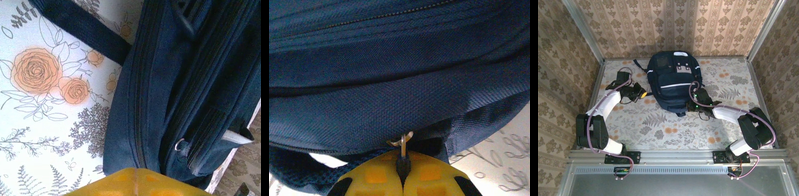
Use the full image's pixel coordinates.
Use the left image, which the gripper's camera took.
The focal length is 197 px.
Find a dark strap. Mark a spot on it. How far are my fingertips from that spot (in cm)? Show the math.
Where the fingertips would meet: at (136, 176), depth: about 9.4 cm
Dark strap: at (70, 21), depth: about 16.7 cm
Forward = object depth - fingertip depth = 16.7 - 9.4 = 7.3 cm
Right of the fingertips: about -5.5 cm
Down from the fingertips: about -10.5 cm
Straight-line distance = sqrt(forward^2 + right^2 + down^2) = sqrt(7.3^2 + (-5.5)^2 + (-10.5)^2) = 13.9 cm
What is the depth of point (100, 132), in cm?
23.8
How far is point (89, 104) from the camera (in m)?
0.21
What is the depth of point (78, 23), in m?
0.17
